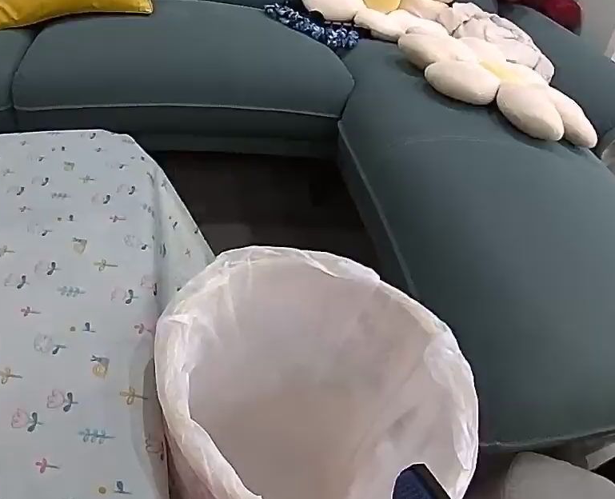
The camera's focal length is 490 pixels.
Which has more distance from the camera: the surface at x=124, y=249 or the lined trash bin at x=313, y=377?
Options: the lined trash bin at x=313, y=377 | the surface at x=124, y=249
the lined trash bin at x=313, y=377
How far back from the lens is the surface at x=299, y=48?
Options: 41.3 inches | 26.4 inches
41.3 inches
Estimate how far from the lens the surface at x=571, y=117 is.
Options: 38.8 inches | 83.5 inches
38.8 inches
